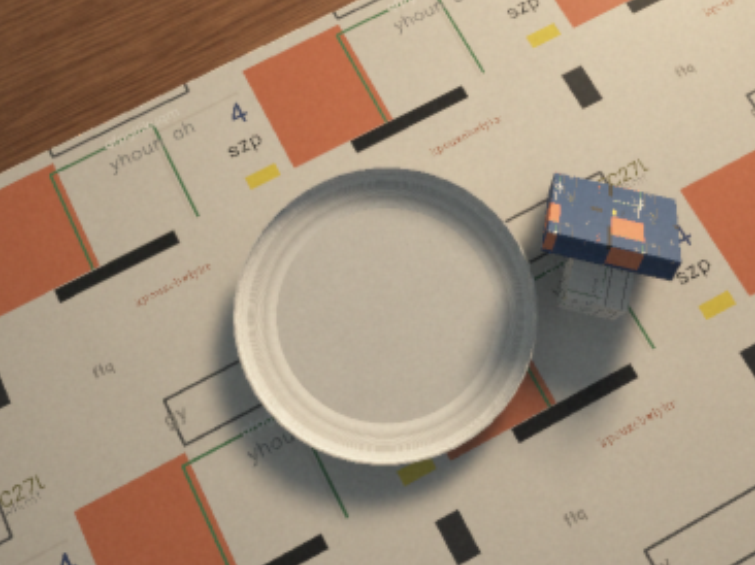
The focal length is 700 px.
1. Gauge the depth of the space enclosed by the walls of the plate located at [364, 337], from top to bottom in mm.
13
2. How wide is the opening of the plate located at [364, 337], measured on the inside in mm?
215
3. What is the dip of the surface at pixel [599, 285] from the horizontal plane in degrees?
0
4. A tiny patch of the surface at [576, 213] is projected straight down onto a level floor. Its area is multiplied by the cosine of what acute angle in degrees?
33
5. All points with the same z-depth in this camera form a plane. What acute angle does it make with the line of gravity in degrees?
76
